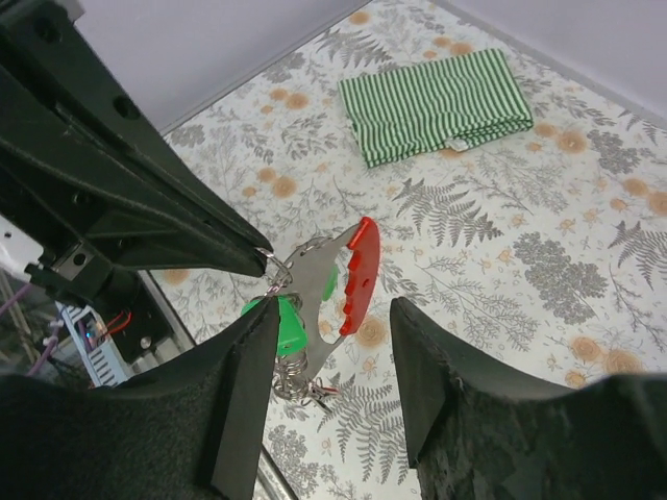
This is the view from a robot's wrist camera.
[request] Please give distance of the silvery metal strip near (314,279) from the green-and-white striped cloth near (438,102). [cm] Just the number.
[reply] 54.6
[request] In this picture, how far from the camera is point (242,431), in cm? Just the number.
[reply] 9.2
[request] Given point (121,43) and point (10,160), return the one farther from the camera.
[reply] point (121,43)
[request] What distance is the silvery metal strip near (314,279) from the camera at, in cm? Just the number.
[reply] 19.2
[request] When you look at this photo, can you tell me which of the two, the green-and-white striped cloth near (438,102) or point (626,186), is positioned farther away from the camera that took it?
[reply] green-and-white striped cloth near (438,102)
[request] dist point (626,186) to point (121,43), in cm? Just the number.
[reply] 78.2
